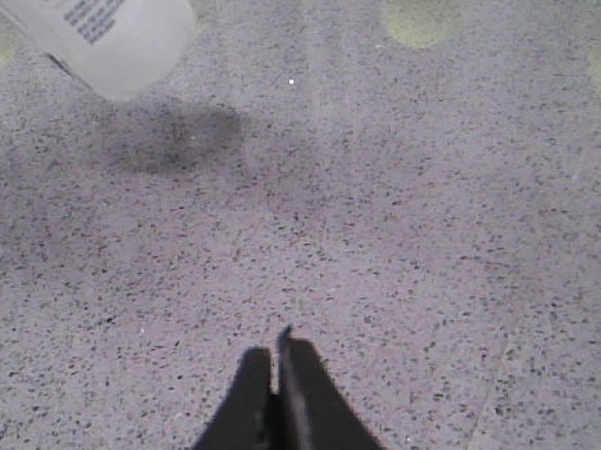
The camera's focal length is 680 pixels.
Quick one: point (x=511, y=290) nearer the lens than point (x=244, y=441)?
A) No
B) Yes
A)
I'd like the distance from the camera to point (x=439, y=93).
A) 67.8 centimetres
B) 43.3 centimetres
B)
Distance of point (x=32, y=313) from the lens?
A) 15.1 centimetres
B) 32.1 centimetres
C) 3.4 centimetres
D) 7.1 centimetres
B)
I'd like the distance from the camera to point (x=76, y=0).
A) 15.1 centimetres
B) 30.9 centimetres
B)
Please tell me whether point (x=148, y=279) or point (x=438, y=421) is farther from the camera.
A) point (x=148, y=279)
B) point (x=438, y=421)
A)
